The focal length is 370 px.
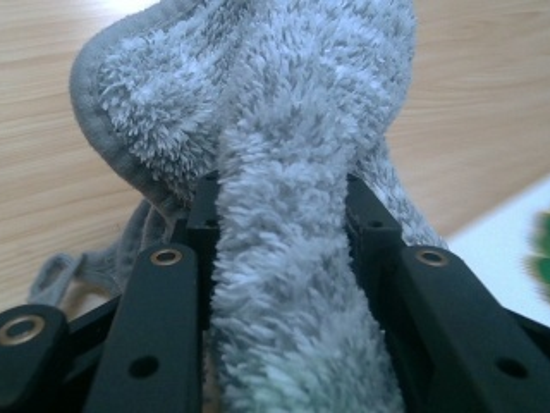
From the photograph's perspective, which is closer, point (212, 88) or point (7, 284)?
point (212, 88)

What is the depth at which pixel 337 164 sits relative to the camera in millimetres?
85

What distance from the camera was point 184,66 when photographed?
103 millimetres

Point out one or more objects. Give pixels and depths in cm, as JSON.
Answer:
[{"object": "grey towel", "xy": [277, 129], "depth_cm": 8.4}]

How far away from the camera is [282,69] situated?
3.54 inches

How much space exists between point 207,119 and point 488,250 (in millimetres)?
152

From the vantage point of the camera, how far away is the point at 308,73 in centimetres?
9.0

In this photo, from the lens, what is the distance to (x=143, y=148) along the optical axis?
98 millimetres

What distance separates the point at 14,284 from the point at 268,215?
5.22 inches

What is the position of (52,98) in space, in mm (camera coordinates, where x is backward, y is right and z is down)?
(-203, -126, -61)

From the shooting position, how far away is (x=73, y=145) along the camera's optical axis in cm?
18.9

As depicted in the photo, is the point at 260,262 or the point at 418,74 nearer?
the point at 260,262

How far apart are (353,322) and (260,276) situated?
0.73 inches

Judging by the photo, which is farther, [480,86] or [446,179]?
[480,86]

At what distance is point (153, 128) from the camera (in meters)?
0.098

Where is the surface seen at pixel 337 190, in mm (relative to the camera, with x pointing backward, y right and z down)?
(-81, 13, -4)

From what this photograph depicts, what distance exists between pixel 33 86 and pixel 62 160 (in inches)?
2.33

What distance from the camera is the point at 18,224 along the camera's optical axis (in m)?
0.161
